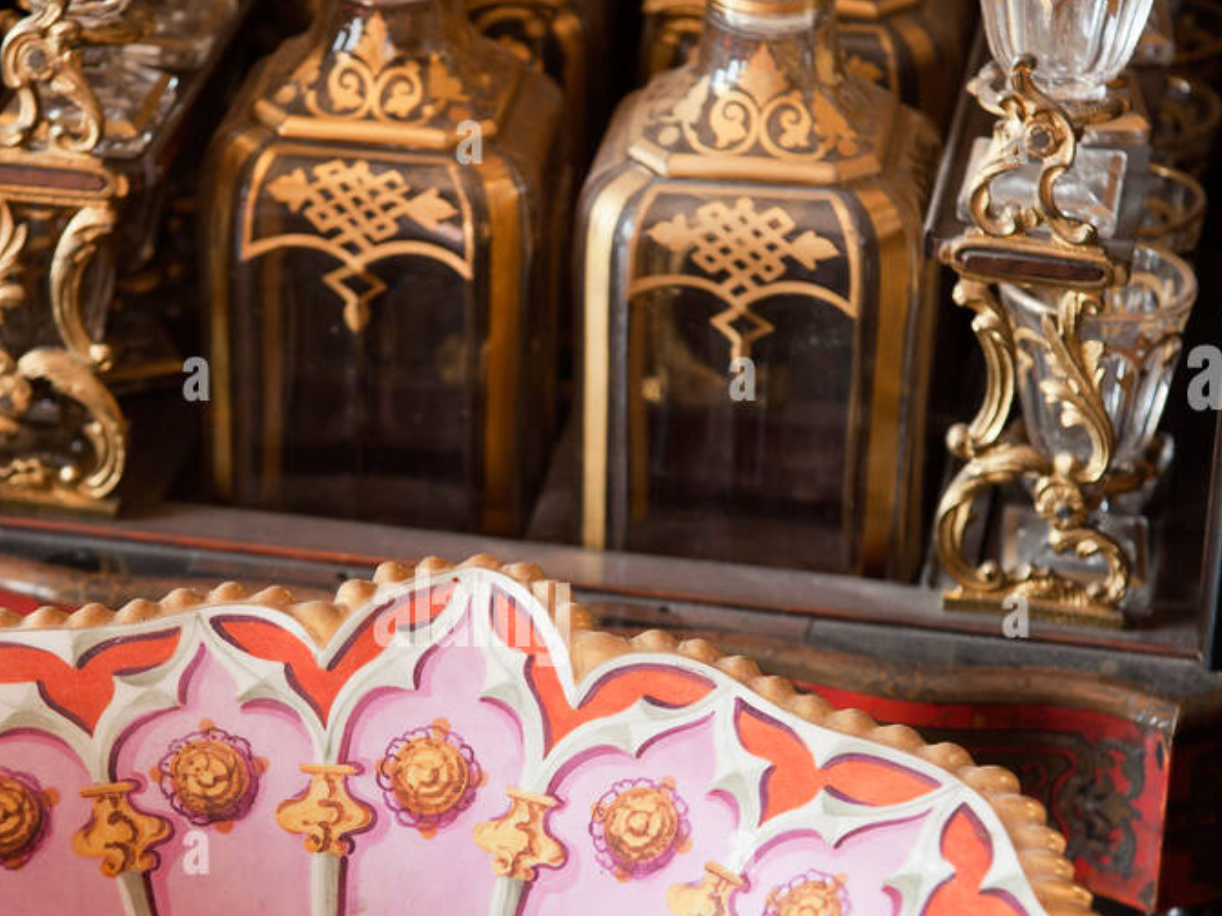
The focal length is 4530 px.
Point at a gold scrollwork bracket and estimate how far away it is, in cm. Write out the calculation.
Pixel: (1042, 359)
Endpoints: (1026, 55), (1037, 612)
Apparent span = √((1037 − 1026)² + (612 − 55)²) = 557 px
Actual span ≈ 11.2 cm
Depth = focal length × actual span / apparent span = 4530 × 11.2 / 557 = 91.1 cm
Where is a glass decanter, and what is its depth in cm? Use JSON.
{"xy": [763, 203], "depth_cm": 91.3}
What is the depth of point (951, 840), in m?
0.799
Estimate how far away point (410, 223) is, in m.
0.930
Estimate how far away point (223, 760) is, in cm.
84.3
